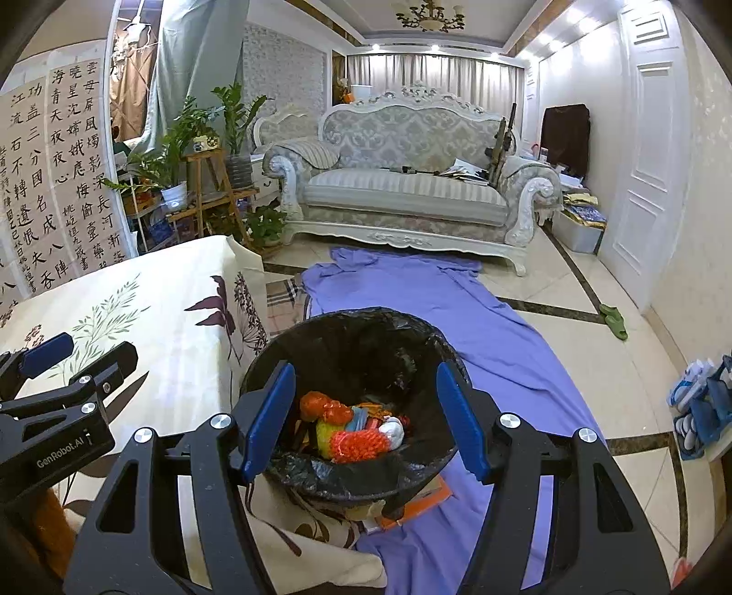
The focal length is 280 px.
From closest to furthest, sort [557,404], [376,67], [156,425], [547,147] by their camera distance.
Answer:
[156,425] < [557,404] < [547,147] < [376,67]

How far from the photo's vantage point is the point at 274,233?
5.356 ft

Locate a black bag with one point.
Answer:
(375, 347)

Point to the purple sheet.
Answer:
[481, 320]

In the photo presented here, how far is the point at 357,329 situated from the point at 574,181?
2923 millimetres

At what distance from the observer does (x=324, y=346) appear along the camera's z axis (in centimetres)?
41.0

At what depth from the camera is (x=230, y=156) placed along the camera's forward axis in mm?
1292

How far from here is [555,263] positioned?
1766mm

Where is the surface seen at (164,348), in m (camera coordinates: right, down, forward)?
(-0.220, 0.057, 0.247)

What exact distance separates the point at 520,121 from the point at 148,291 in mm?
5896

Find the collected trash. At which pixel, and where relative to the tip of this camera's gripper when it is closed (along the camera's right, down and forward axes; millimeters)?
(352,430), offset (-21, 153, 235)

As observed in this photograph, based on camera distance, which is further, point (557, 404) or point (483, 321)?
point (483, 321)

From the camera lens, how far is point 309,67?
3303 mm

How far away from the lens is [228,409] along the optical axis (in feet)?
0.718

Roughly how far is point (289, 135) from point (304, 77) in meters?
1.353

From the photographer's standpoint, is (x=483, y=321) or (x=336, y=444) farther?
(x=483, y=321)

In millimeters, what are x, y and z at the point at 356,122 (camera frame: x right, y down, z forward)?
(-85, -1387, 1969)

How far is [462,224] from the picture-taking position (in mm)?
1547

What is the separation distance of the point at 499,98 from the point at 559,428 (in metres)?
5.751

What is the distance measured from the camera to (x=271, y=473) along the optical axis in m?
0.217
